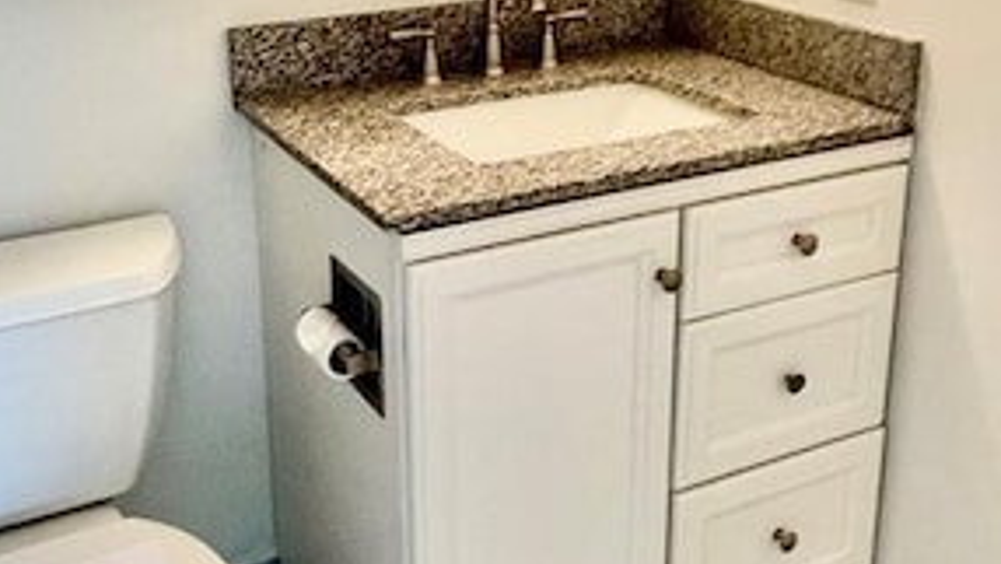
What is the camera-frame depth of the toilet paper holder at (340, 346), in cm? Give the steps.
Edges: (331, 259), (383, 415)
True size parallel to the image plane ≈ 20.4 cm
Apparent size = √((383 - 331)² + (415 - 259)²) = 164 px
Focal length ≈ 1190 px
Depth = focal length × true size / apparent size = 1190 × 20.4 / 164 = 148.0 cm
